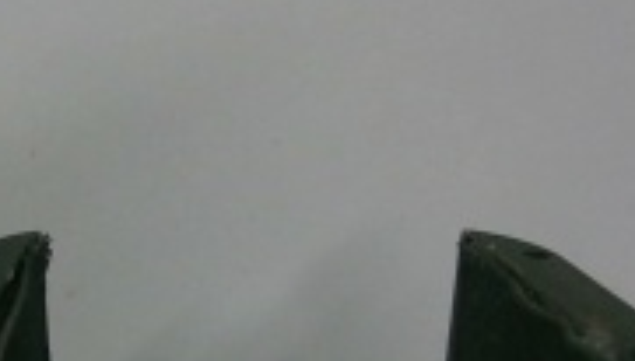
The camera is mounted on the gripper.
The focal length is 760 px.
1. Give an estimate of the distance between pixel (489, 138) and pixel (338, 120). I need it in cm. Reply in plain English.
The segment joining pixel (489, 138) and pixel (338, 120) has a length of 3.1 centimetres.
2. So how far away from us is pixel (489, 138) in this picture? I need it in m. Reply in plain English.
Pixel (489, 138) is at a depth of 0.167 metres.
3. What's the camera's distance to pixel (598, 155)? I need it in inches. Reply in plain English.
Relative to the camera, pixel (598, 155) sits at a depth of 6.6 inches.
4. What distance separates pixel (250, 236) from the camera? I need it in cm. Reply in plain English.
In camera coordinates, pixel (250, 236) has a depth of 14.5 centimetres.
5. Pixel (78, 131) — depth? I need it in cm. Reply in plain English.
From where the picture was taken, pixel (78, 131) is about 15.2 centimetres away.
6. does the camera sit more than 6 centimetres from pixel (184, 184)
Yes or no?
yes
